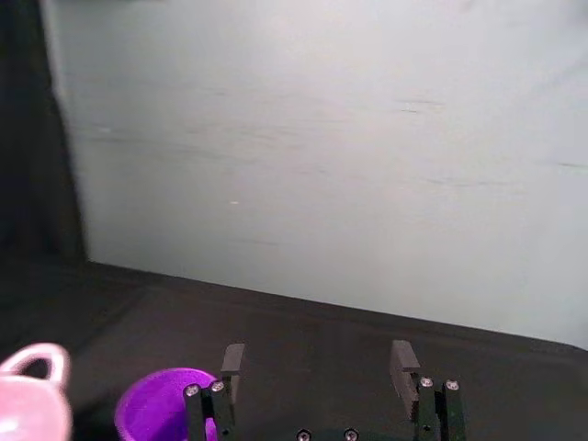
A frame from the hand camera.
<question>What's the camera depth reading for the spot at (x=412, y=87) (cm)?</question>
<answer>67.2 cm</answer>
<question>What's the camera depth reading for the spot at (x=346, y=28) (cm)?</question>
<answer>66.7 cm</answer>
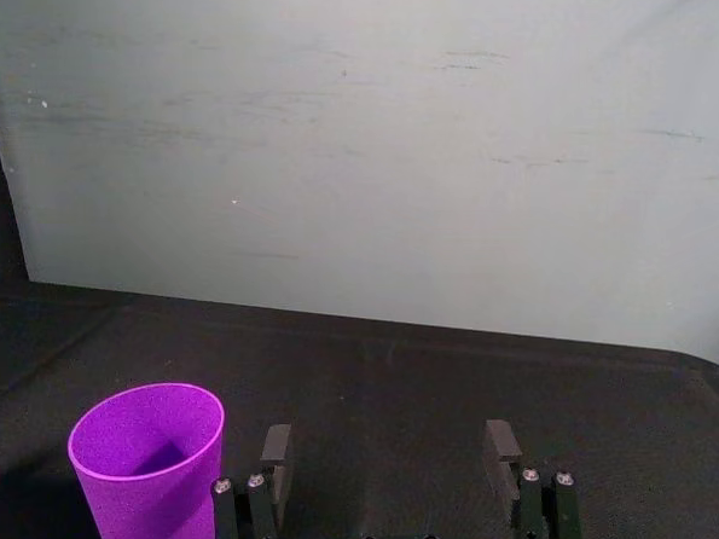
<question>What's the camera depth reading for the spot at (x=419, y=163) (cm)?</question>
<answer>72.6 cm</answer>
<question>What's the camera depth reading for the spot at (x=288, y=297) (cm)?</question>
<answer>83.4 cm</answer>
